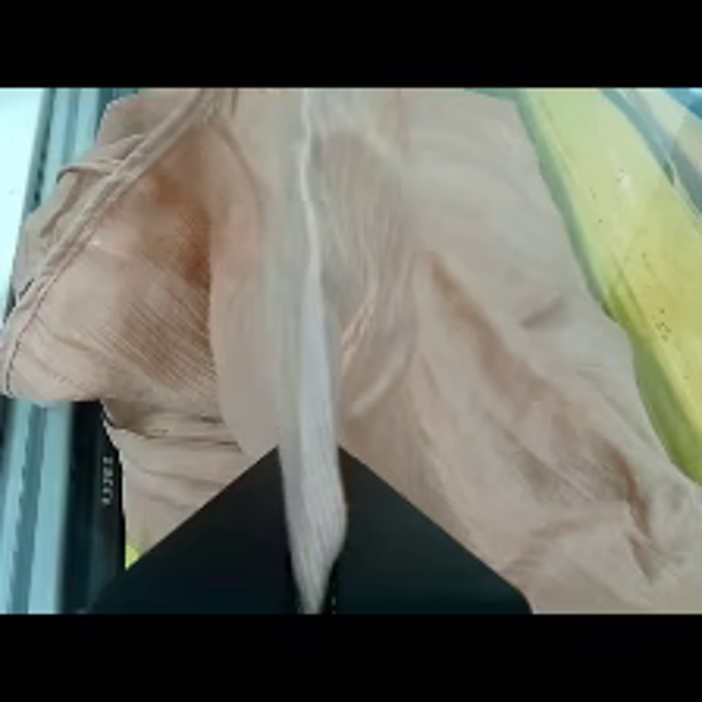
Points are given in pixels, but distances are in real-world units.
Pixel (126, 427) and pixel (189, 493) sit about 4.8 cm from each other.
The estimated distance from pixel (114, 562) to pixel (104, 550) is 0.9 cm.
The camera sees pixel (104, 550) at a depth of 35.6 cm.
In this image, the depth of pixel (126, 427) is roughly 35.3 cm.
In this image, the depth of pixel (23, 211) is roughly 50.9 cm.
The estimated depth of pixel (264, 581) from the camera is 10.4 cm.
